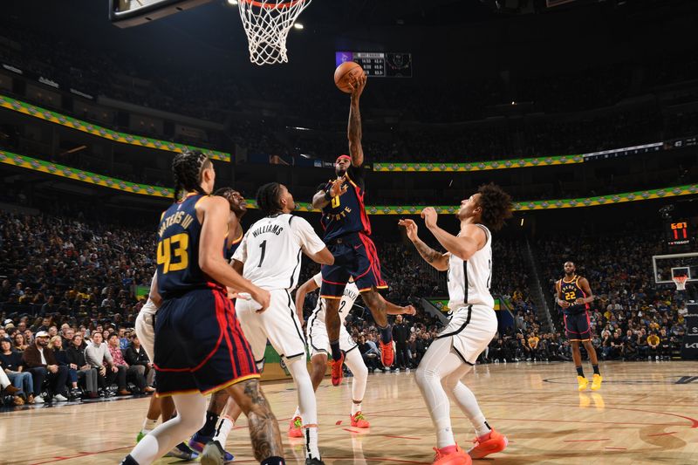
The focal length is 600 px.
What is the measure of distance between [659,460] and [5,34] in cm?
3294

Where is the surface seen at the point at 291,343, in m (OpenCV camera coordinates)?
(-0.43, 0.84, 4.53)

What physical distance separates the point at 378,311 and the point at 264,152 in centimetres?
3088

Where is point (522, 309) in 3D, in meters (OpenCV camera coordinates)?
(8.77, 3.89, 30.28)

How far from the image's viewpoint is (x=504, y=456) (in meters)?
4.66

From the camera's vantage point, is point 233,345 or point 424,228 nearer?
point 233,345

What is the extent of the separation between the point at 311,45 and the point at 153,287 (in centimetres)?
3423

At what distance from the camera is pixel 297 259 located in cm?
483

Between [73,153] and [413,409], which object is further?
[73,153]

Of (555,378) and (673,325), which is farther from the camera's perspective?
(673,325)

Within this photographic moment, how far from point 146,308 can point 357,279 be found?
229 centimetres

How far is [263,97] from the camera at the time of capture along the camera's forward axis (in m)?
38.6

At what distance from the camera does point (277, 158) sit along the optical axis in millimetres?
36469

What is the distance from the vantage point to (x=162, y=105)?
34219mm

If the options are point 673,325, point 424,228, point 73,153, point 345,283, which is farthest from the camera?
point 424,228

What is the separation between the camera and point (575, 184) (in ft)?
121

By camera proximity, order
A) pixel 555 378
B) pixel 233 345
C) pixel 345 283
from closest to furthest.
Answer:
pixel 233 345, pixel 345 283, pixel 555 378

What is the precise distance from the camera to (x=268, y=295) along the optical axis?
132 inches

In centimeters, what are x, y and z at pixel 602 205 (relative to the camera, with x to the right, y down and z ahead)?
(1516, -162, 3578)

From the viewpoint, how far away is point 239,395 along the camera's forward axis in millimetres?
3070

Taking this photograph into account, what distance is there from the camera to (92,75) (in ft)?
105

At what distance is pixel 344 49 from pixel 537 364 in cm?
2243

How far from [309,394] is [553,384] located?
929 cm
